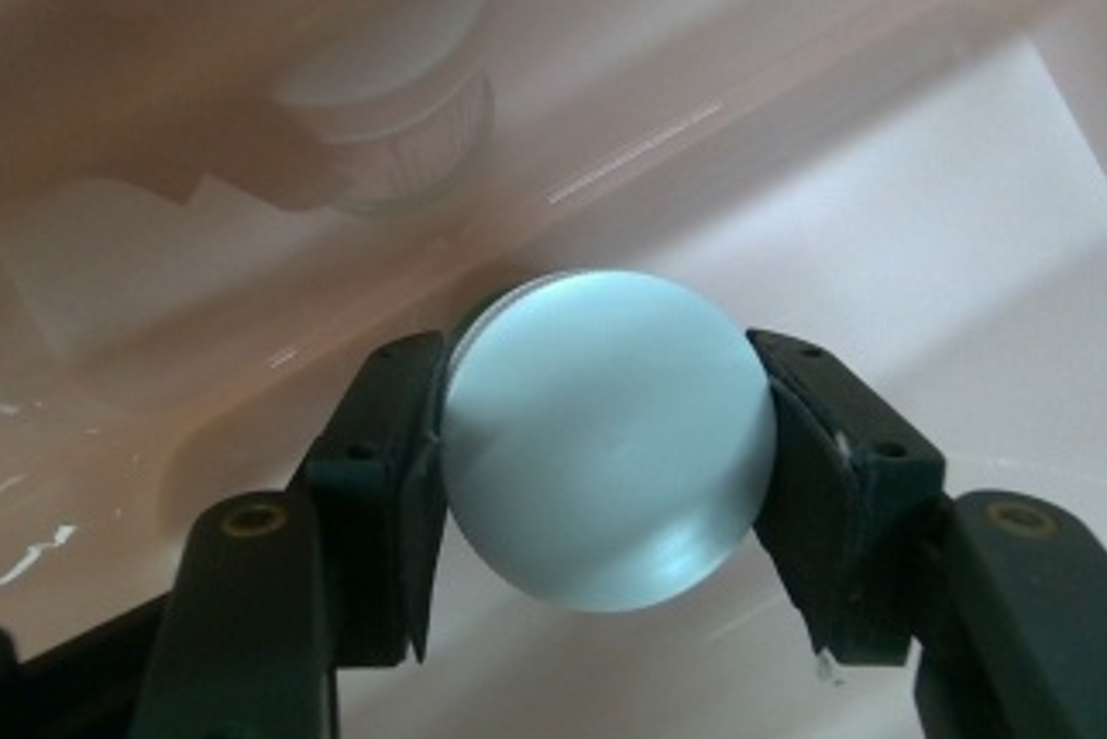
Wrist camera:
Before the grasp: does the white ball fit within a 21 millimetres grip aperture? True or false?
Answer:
False.
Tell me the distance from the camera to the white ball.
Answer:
About 88 millimetres.
